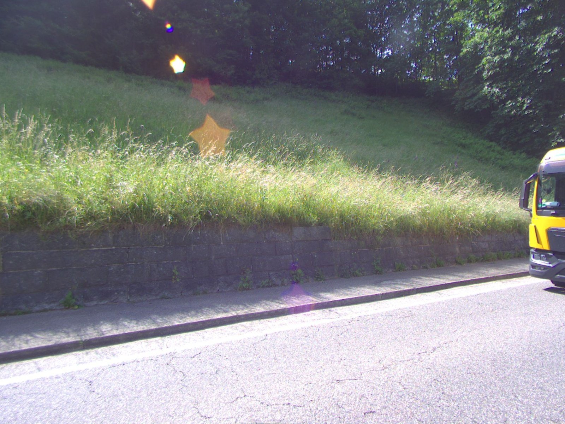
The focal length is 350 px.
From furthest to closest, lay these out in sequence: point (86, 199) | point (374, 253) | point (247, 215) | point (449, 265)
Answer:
point (449, 265) → point (374, 253) → point (247, 215) → point (86, 199)

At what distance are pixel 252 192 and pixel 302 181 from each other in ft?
5.52

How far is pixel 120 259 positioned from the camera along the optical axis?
5718 millimetres

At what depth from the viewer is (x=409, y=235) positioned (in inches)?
385

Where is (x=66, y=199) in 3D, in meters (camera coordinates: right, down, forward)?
(-3.56, -0.21, 5.58)

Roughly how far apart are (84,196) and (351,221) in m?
5.98

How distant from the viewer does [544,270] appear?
7805 mm

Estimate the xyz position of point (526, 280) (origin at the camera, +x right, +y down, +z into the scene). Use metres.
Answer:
(5.75, 1.54, 8.44)

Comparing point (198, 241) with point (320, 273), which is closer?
point (198, 241)

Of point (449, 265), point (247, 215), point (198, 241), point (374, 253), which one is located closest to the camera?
point (198, 241)

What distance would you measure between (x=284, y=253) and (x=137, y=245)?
303cm

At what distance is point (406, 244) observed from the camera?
9.67m

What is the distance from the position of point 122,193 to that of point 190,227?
1.33 m

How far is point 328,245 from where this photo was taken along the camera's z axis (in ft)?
26.9

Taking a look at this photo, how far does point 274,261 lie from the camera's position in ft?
24.0

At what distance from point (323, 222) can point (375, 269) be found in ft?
5.78

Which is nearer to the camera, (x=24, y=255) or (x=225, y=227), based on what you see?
(x=24, y=255)

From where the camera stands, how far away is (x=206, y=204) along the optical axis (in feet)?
22.5

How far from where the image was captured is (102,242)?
5.60 metres

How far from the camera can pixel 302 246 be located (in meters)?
7.77

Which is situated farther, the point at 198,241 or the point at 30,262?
the point at 198,241

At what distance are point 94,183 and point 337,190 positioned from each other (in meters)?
5.50

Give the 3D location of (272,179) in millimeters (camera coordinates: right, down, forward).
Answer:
(-255, -787, 8752)
